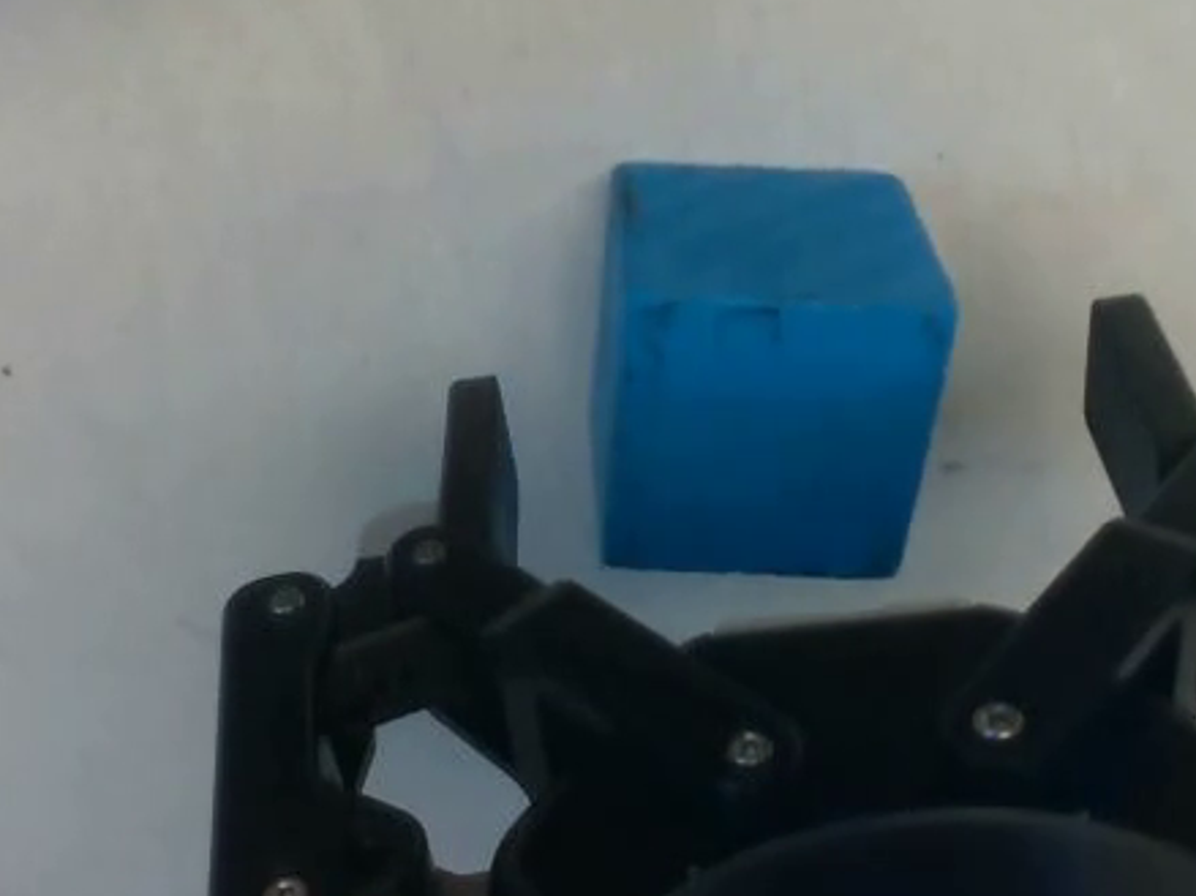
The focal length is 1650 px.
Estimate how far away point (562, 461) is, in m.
0.312
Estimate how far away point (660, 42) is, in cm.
26.5
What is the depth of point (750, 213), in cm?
26.3
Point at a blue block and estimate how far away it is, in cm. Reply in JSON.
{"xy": [775, 333], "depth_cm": 24.1}
